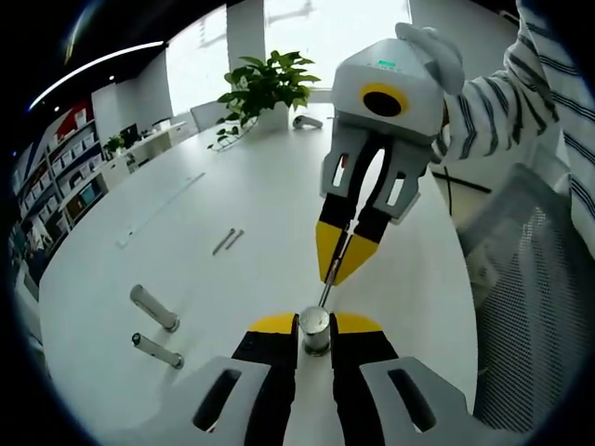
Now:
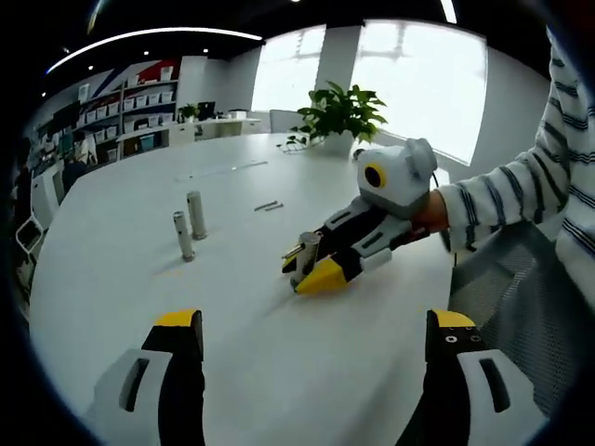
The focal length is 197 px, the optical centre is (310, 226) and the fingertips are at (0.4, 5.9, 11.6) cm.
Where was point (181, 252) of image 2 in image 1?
[166, 363]
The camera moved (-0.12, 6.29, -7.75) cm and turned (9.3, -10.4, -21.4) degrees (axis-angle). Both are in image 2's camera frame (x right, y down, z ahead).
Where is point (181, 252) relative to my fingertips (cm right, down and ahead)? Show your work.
Same point in image 1: (166, 363)
Lens distortion: too large to triangulate
Depth by eye ~ 21.7 cm
Right of the camera ~ -16.9 cm
Down from the camera ~ 3.4 cm
Offset = (right, down, depth) - fingertips = (-16.9, 3.4, 21.7) - (0.4, 5.9, 11.6) = (-17.3, -2.5, 10.1) cm
Between the fingers? no
